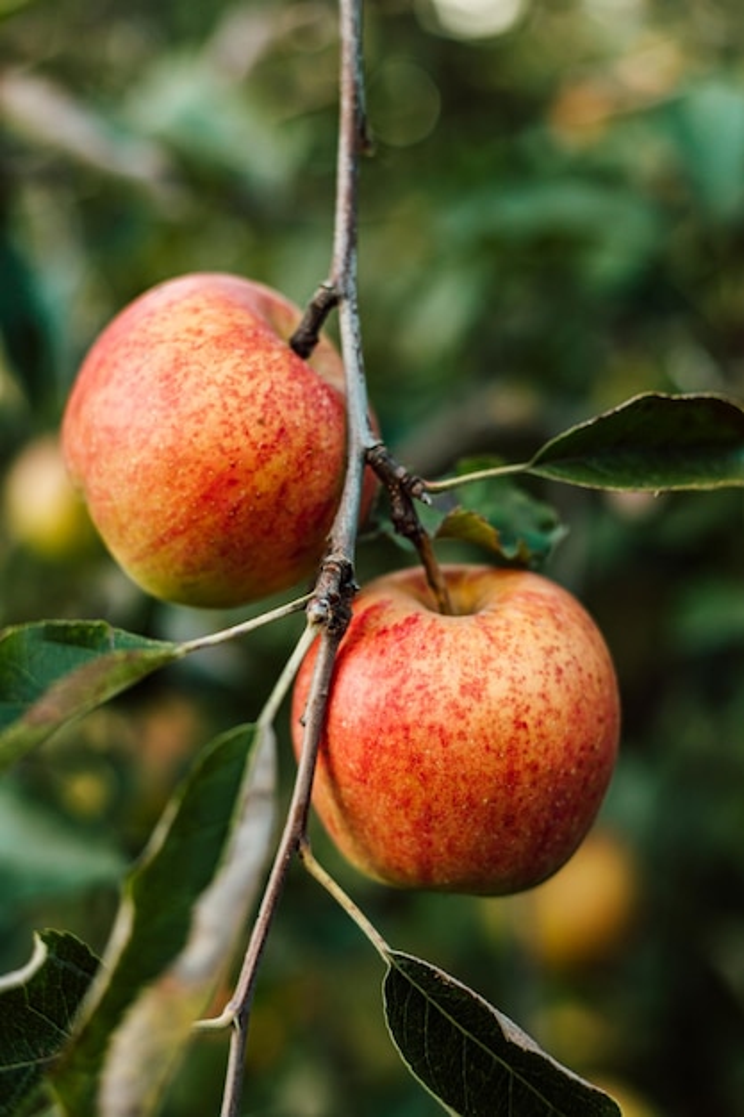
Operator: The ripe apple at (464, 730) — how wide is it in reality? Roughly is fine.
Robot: about 71 mm
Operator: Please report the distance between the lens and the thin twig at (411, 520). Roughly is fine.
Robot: about 443 mm
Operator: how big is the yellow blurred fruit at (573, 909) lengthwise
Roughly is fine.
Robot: about 68 mm
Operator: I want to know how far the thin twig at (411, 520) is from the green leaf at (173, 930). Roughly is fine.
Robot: about 105 mm
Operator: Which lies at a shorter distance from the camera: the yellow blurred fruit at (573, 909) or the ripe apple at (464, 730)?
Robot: the ripe apple
